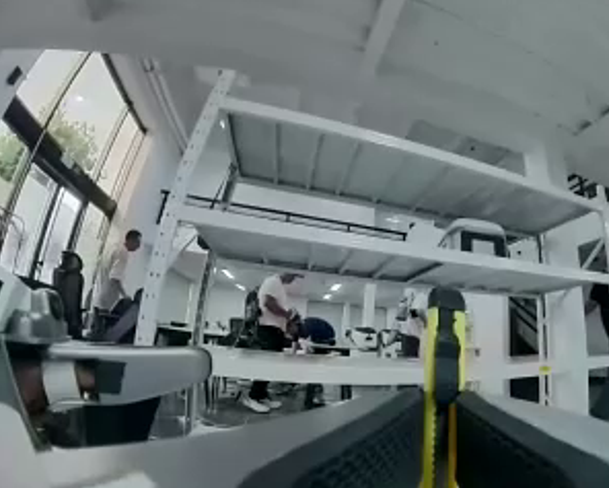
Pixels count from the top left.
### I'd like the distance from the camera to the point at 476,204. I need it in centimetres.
Somewhere near 144.7 cm.

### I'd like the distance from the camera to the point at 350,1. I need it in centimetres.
Somewhere near 151.6 cm.

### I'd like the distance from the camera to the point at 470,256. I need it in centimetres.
Somewhere near 100.2 cm.

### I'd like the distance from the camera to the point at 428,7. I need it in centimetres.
Somewhere near 139.7 cm.

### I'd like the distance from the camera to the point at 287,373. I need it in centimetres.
Somewhere near 88.8 cm.

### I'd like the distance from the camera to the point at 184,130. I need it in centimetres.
Somewhere near 726.8 cm.

